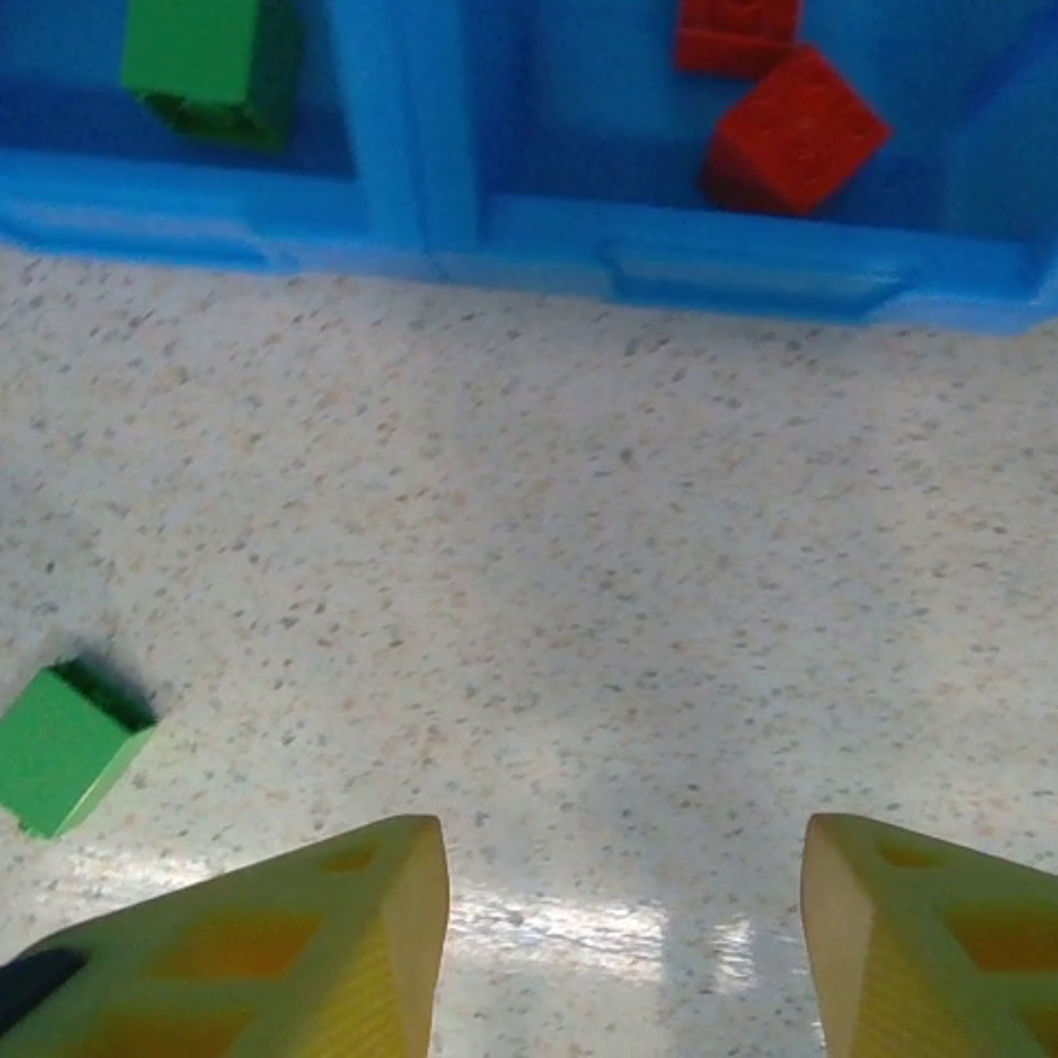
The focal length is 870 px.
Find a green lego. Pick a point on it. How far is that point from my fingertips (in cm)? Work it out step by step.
Where the fingertips would meet: at (624, 858), depth: about 9.3 cm
Green lego: at (51, 750), depth: about 23.6 cm
Ahead = object depth - fingertip depth = 23.6 - 9.3 = 14.3 cm
Right of the fingertips: about -15.6 cm
Down from the fingertips: about 2.4 cm
Distance = sqrt(ahead^2 + right^2 + down^2) = sqrt(14.3^2 + (-15.6)^2 + 2.4^2) = 21.3 cm
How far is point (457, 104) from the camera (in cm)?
16.5
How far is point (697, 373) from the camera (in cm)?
25.4
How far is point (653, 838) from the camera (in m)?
0.26
